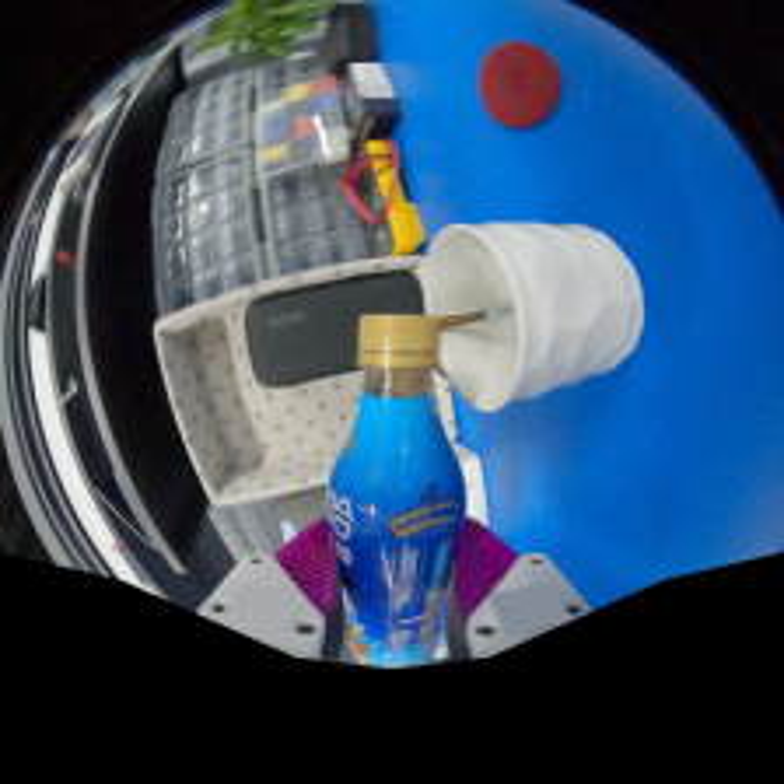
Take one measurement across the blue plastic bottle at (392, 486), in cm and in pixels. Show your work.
Actual size ≈ 4.5 cm
Edges: (330, 482), (463, 491)
Size in the image = √((463 - 330)² + (491 - 482)²) = 133 px
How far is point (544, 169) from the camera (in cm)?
13.9
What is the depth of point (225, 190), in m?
0.340
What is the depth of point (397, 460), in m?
0.092
